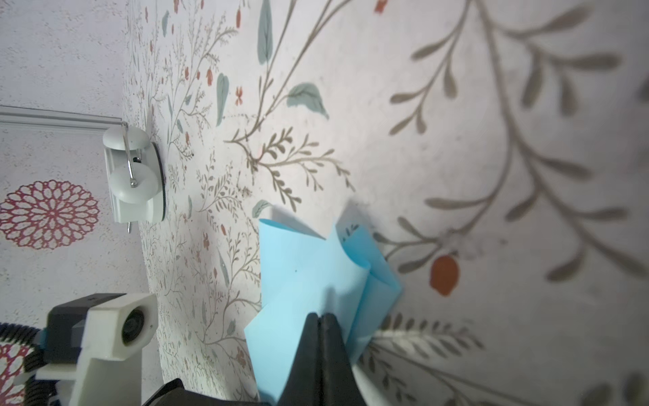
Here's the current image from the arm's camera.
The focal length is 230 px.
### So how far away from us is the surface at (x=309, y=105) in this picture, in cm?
Maybe 9.3 centimetres.

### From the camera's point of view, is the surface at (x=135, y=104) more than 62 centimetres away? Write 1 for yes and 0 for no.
0

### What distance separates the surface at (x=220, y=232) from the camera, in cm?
It's roughly 17.9 centimetres from the lens.

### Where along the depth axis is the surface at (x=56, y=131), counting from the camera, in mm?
Roughly 619 millimetres.

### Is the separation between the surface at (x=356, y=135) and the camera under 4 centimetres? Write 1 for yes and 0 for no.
0

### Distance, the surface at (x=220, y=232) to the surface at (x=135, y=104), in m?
It comes to 0.435 metres.

